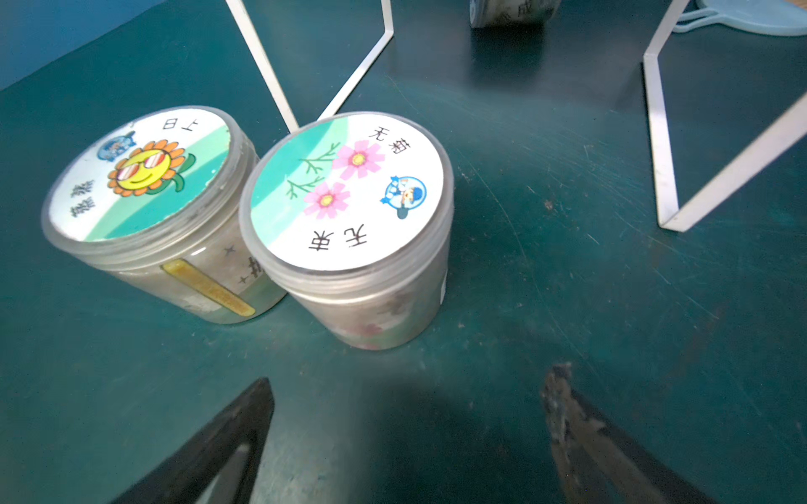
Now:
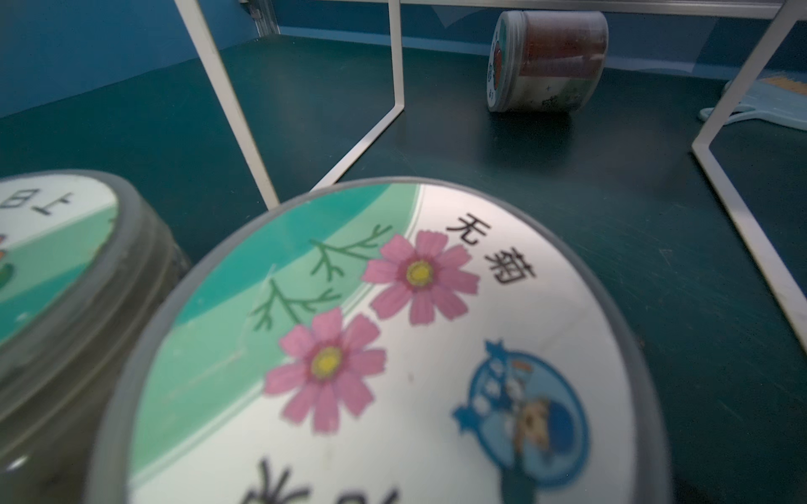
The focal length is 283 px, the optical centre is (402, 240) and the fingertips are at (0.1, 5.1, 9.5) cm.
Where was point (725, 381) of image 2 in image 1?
[596, 224]
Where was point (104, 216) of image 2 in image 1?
[222, 129]
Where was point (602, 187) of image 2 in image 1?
[557, 99]
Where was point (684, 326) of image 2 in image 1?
[582, 195]
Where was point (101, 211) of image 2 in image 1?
[219, 127]
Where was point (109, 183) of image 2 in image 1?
[213, 112]
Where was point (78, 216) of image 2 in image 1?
[209, 130]
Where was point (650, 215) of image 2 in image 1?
[586, 120]
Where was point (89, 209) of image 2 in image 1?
[212, 126]
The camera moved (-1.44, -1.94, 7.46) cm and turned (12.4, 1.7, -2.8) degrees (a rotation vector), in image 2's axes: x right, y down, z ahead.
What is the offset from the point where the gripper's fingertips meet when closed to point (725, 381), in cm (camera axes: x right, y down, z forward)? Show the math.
In image 1: (596, 224)
Lens distortion: small
With the camera's turn undone = (596, 224) rotated by (-12.4, -1.7, 2.8) degrees = (586, 295)
Disparity in x = 586 - 725 = -139 px
Pixels from centre = 586 - 402 = 184 px
Depth = (focal length × move right - pixels from centre × move ahead) / disparity = (283 × (-1.44) - 184 × 7.46) / (-139) = (-407.52 - 1372.64) / (-139) = -1780.16 / (-139) = 12.8 cm
Right of the camera ≈ 14.6 cm
Down from the camera ≈ 6.0 cm
From the fingertips = (right, down, depth) - fingertips = (14.6, 6.0, 12.8) - (0.1, 5.1, 9.5) = (14.5, 0.9, 3.3) cm
Is that point where the fingertips would close? no
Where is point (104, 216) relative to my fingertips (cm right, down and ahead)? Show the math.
In image 1: (222, 129)
Lens distortion: small
With the camera's turn undone = (222, 129) rotated by (-12.4, -1.7, 2.8) degrees = (226, 185)
Disparity in x = 226 - 104 = 122 px
Pixels from centre = 226 - 402 = -176 px
Depth = (focal length × move right - pixels from centre × move ahead) / disparity = (283 × (-1.44) - (-176) × 7.46) / 122 = (-407.52 - (-1312.96)) / 122 = 905.44 / 122 = 7.4 cm
Right of the camera = (x - centre x) × depth / focal length = (104 - 402) × 7.4 / 283 = -7.8 cm
Down from the camera = (y - centre y) × depth / focal length = (216 - 240) × 7.4 / 283 = -0.6 cm
From the fingertips = (right, down, depth) - fingertips = (-7.8, -0.6, 7.4) - (0.1, 5.1, 9.5) = (-7.9, -5.7, -2.1) cm
Is that point where the fingertips would close? no
